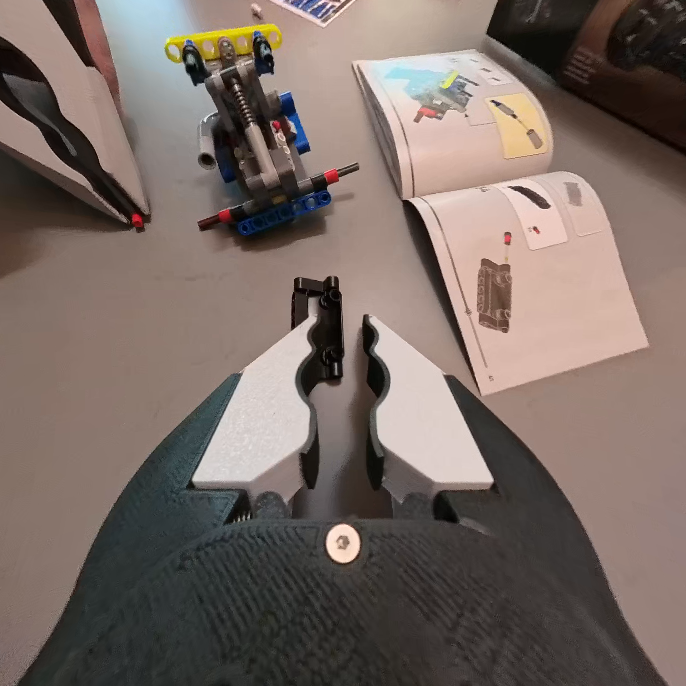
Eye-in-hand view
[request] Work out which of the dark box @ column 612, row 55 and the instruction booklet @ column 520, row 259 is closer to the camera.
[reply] The instruction booklet.
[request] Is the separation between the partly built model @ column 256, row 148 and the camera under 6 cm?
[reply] No.
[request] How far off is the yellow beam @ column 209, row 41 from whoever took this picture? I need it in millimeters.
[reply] About 137 mm.
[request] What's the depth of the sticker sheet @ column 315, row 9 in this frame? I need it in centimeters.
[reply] About 24.5 cm.
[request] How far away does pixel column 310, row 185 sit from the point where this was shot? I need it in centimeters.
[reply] About 15.8 cm.
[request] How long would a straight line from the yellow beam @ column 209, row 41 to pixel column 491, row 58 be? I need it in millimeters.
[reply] About 225 mm.
